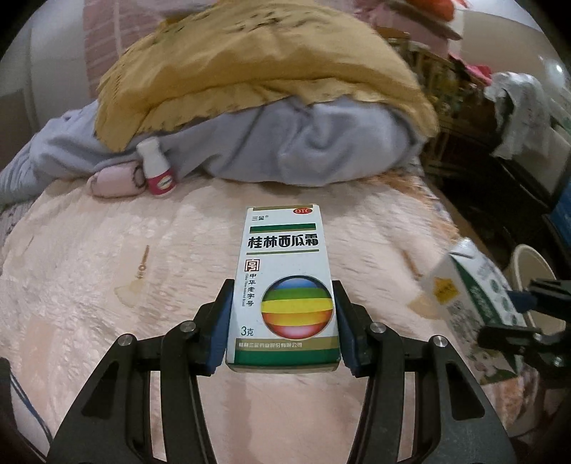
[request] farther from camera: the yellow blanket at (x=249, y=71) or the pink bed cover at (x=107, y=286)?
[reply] the yellow blanket
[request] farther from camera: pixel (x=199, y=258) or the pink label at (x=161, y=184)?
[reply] the pink label at (x=161, y=184)
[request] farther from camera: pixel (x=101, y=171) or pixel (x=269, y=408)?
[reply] pixel (x=101, y=171)
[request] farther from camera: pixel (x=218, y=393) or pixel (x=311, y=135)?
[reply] pixel (x=311, y=135)
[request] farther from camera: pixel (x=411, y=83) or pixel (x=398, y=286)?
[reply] pixel (x=411, y=83)
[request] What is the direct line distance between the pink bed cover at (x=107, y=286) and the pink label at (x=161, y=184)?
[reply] 0.202 meters
